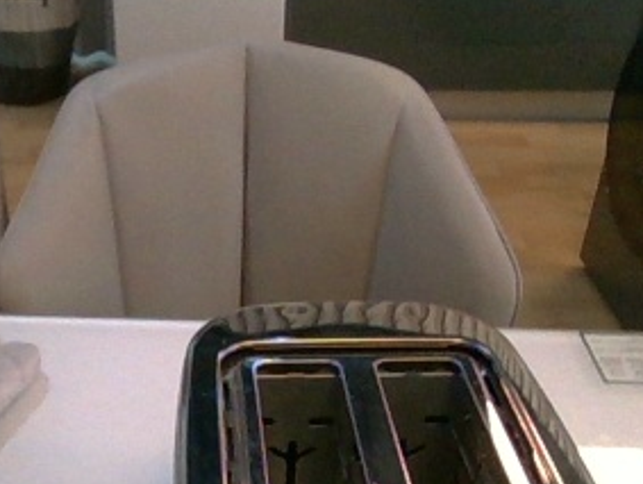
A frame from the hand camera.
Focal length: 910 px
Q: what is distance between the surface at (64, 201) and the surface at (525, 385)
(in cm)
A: About 56.2 cm.
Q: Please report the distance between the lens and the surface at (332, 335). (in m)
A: It's roughly 0.416 m from the lens.
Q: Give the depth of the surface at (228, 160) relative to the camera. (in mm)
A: Estimated at 930 mm.
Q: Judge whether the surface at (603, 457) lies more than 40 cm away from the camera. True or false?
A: True
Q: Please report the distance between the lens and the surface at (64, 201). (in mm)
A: Roughly 846 mm from the viewpoint.
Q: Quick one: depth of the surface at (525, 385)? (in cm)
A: Roughly 40.2 cm.
